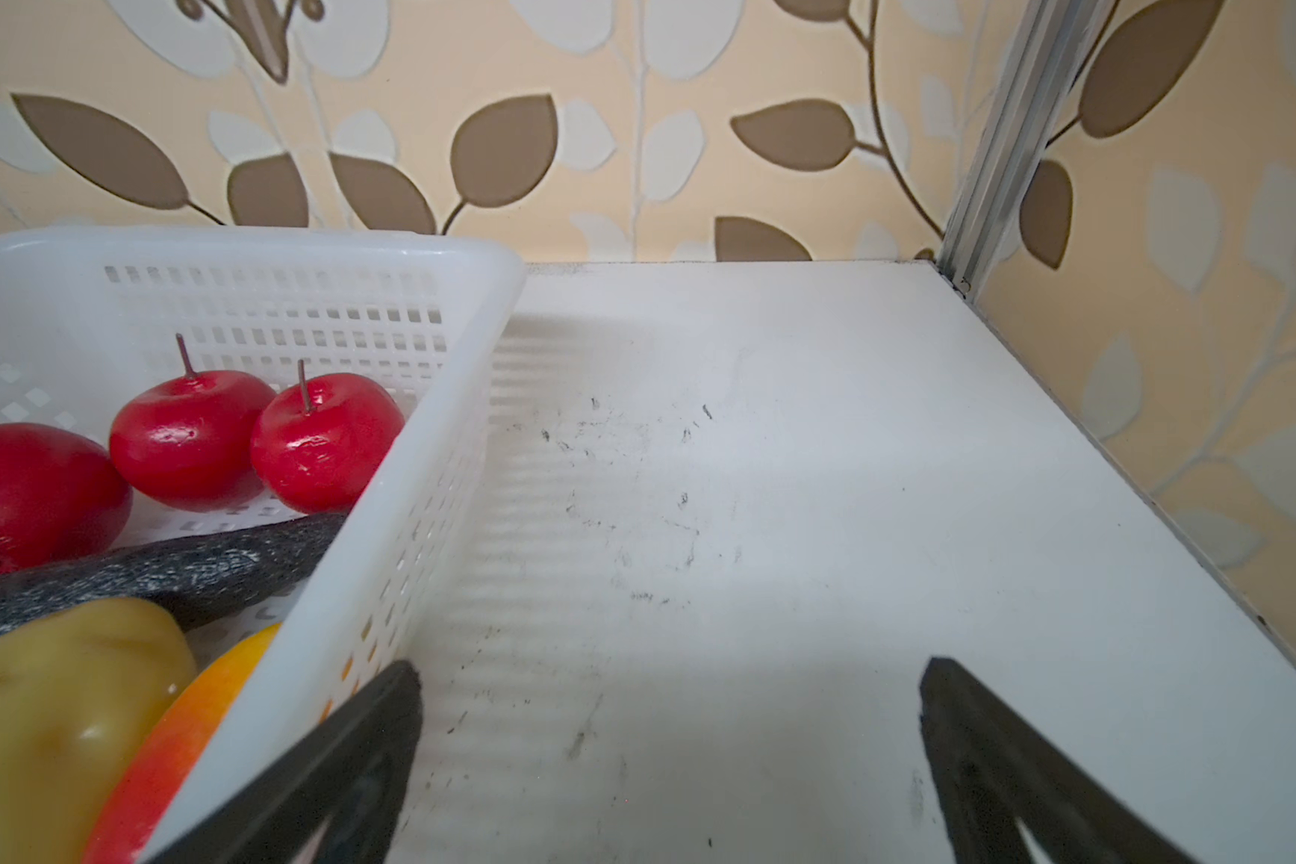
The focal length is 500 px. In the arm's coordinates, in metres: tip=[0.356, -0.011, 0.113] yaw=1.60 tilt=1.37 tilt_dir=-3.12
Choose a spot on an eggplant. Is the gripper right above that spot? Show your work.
Eggplant: pixel (202, 576)
Going straight down, the gripper lands at: (658, 849)
Gap right in the picture ~ -0.175 m
Gap up in the picture ~ 0.072 m
Picture right, in the arm's axes = (cos(yaw), sin(yaw)) = (cos(1.60), sin(1.60)) = (-0.029, 1.000)
Picture up, in the arm's axes = (-sin(yaw), cos(yaw)) = (-1.000, -0.029)
Move = gap right * picture right + gap up * picture up = -0.175 * (-0.029, 1.000) + 0.072 * (-1.000, -0.029) = (-0.067, -0.177) m
Target = tip + move = (0.356, -0.011) + (-0.067, -0.177) = (0.289, -0.188) m
Distance to move = sqrt((-0.067)**2 + (-0.177)**2) = 0.189 m
Lined up (within 0.02 m)? 0.189 >= 0.02, so no
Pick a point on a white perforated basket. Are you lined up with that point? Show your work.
White perforated basket: pixel (277, 311)
Going straight down, the gripper lands at: (658, 849)
Gap right in the picture ~ -0.192 m
Gap up in the picture ~ 0.182 m
Picture right, in the arm's axes = (cos(yaw), sin(yaw)) = (cos(1.60), sin(1.60)) = (-0.029, 1.000)
Picture up, in the arm's axes = (-sin(yaw), cos(yaw)) = (-1.000, -0.029)
Move = gap right * picture right + gap up * picture up = -0.192 * (-0.029, 1.000) + 0.182 * (-1.000, -0.029) = (-0.176, -0.197) m
Target = tip + move = (0.356, -0.011) + (-0.176, -0.197) = (0.180, -0.208) m
Distance to move = sqrt((-0.176)**2 + (-0.197)**2) = 0.264 m
Lined up (within 0.02 m)? 0.264 >= 0.02, so no
